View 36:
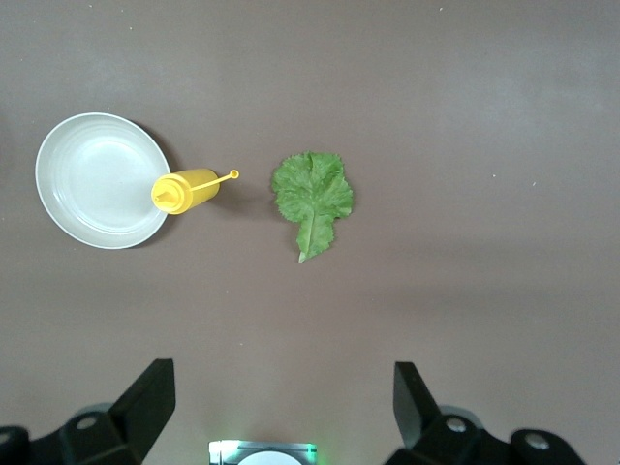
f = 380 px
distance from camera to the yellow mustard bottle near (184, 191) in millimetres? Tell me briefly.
424mm.
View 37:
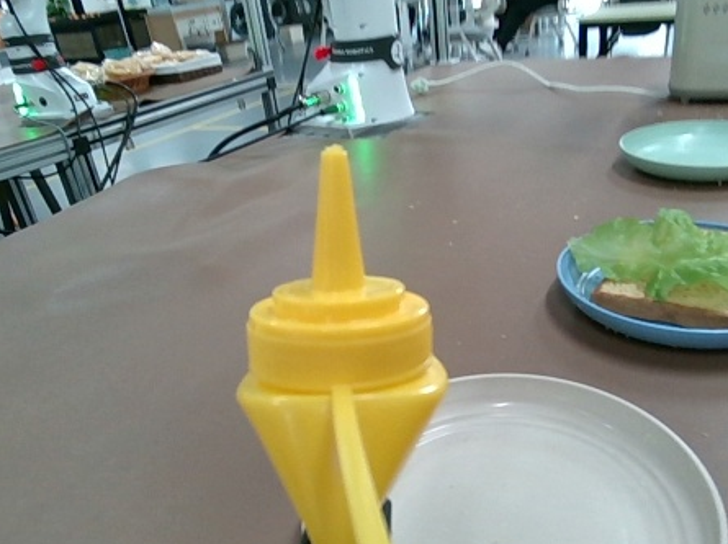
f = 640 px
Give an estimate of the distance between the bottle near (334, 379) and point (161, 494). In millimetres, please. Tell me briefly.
Looks like 293mm.
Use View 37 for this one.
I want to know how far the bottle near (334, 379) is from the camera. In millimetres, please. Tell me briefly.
Approximately 120mm.
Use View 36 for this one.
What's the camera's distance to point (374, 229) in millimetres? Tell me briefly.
Approximately 587mm.
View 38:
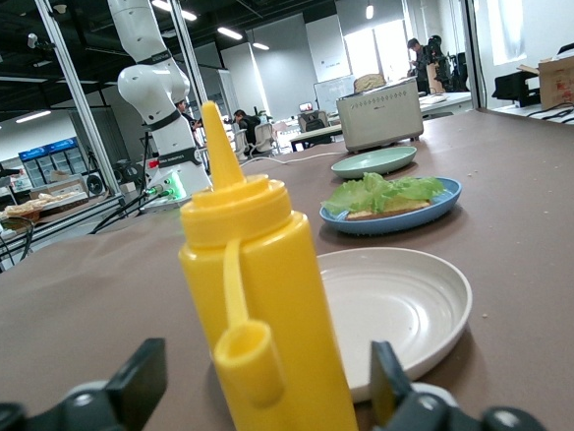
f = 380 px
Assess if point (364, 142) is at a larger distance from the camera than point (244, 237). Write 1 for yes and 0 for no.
1
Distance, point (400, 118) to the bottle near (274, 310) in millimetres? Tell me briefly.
Somewhere around 1178mm.
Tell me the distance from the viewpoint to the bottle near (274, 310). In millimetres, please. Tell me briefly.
About 115mm.
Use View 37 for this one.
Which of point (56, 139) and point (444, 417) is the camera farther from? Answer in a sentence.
Point (56, 139) is the more distant one.
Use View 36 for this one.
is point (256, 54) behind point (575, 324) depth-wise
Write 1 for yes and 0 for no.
0
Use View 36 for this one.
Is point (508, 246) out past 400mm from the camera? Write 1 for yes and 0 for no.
1
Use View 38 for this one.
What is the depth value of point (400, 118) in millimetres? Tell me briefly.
Close to 1186mm.
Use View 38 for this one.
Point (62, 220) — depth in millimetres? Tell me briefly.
Around 1724mm.
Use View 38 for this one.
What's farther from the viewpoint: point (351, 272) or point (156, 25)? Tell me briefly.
Looks like point (156, 25).
